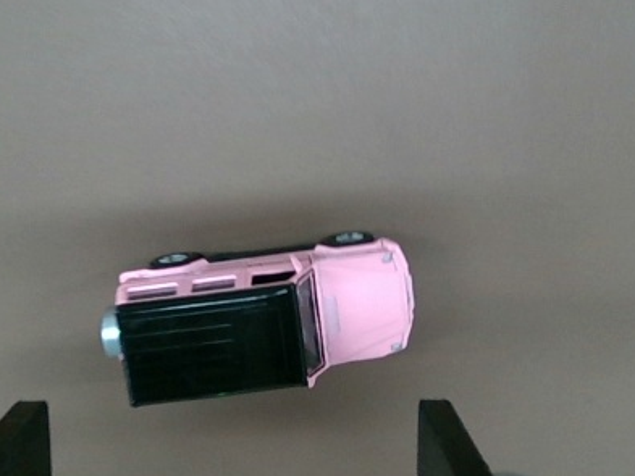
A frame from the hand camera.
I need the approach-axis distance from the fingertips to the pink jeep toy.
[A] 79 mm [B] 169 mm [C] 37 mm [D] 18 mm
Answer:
[A] 79 mm
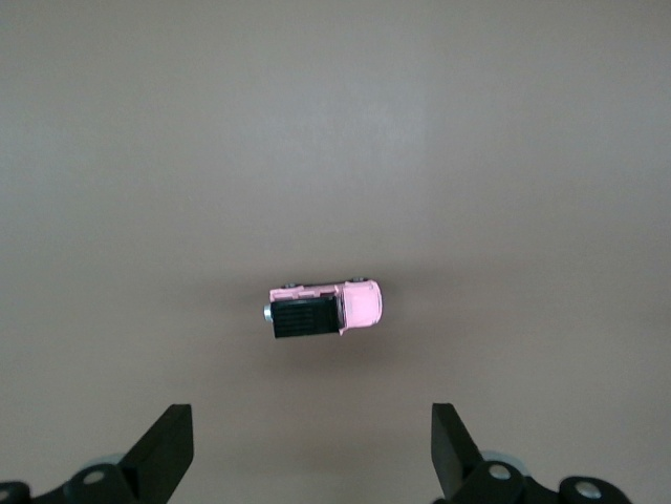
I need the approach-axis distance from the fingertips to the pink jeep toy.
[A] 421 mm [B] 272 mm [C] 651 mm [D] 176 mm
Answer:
[B] 272 mm
